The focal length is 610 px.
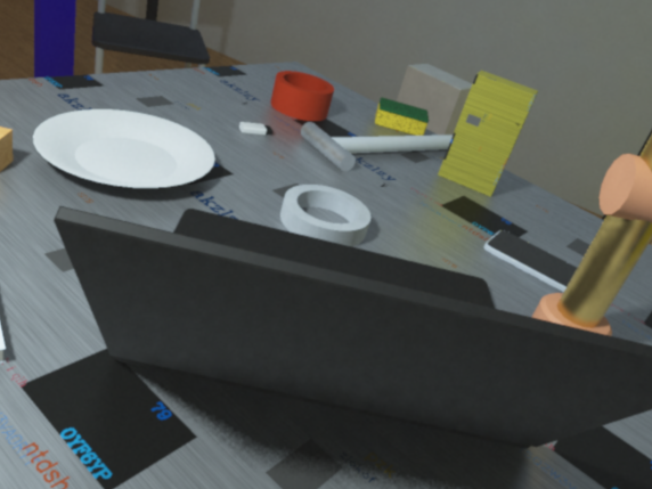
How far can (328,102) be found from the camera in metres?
1.022

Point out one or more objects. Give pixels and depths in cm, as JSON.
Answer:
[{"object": "phone", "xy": [531, 259], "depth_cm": 77.5}, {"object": "sponge", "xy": [401, 116], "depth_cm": 106.8}]

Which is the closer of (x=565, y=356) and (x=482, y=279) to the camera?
(x=565, y=356)

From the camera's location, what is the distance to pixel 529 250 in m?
0.795

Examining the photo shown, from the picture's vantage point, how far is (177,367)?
466mm

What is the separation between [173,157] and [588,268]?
0.503 m

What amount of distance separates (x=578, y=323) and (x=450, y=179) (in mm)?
383

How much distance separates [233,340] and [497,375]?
164 millimetres

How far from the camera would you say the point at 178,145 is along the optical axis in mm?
792

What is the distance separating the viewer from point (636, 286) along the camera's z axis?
80.3cm

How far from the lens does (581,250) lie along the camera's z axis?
33.68 inches

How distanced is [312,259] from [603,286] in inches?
11.41

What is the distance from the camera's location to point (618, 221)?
56.7cm

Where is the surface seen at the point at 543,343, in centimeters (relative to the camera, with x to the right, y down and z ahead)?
(11.1, 5.1, 31.1)

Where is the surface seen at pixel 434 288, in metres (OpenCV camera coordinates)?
(0.117, 0.048, 0.652)

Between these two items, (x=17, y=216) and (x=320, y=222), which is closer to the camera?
(x=17, y=216)

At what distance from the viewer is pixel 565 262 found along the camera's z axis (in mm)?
791

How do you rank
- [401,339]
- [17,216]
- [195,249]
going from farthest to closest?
1. [17,216]
2. [401,339]
3. [195,249]
